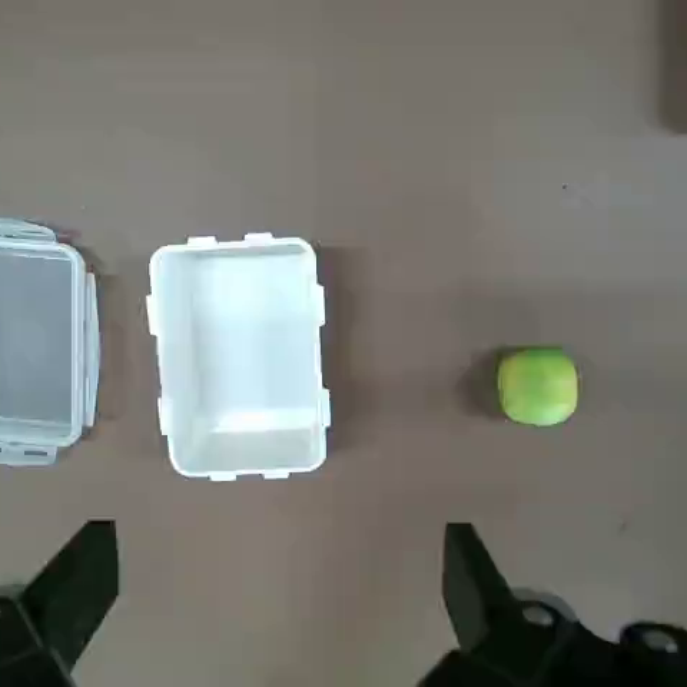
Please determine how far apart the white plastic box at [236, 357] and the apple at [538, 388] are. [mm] 317 mm or so.
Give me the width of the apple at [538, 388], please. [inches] Just about 3.1 in.
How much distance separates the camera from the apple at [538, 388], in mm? Somewhere near 549 mm.
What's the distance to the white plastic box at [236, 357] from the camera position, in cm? The white plastic box at [236, 357] sits about 61.6 cm away.
